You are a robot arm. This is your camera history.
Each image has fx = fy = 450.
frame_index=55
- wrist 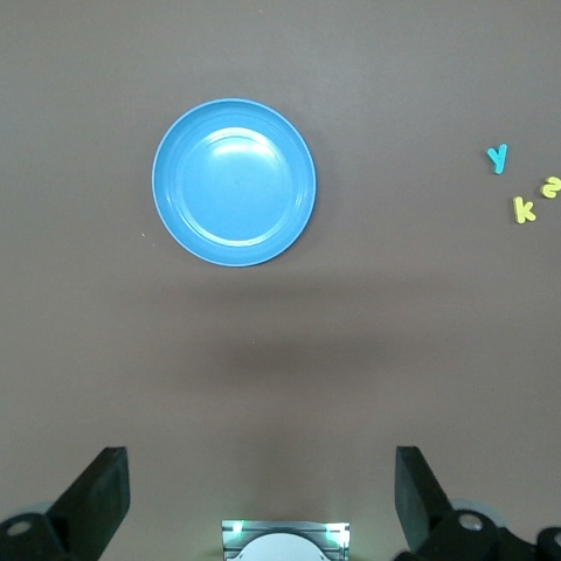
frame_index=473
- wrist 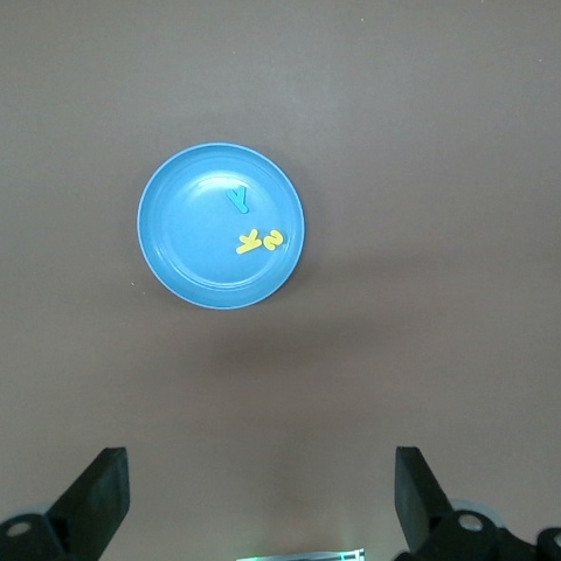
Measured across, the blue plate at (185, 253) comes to 201 millimeters.
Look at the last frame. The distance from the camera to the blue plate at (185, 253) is 559 millimeters.
